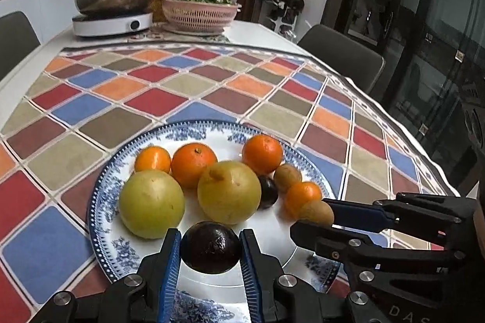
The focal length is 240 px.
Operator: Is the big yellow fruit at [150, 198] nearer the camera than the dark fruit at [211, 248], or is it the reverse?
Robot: The dark fruit.
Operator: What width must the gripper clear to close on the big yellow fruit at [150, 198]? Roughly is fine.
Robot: 2 inches.
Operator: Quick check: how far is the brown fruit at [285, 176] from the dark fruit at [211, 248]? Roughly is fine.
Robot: 5 inches.
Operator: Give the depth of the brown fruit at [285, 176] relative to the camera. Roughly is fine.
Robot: 8 inches.
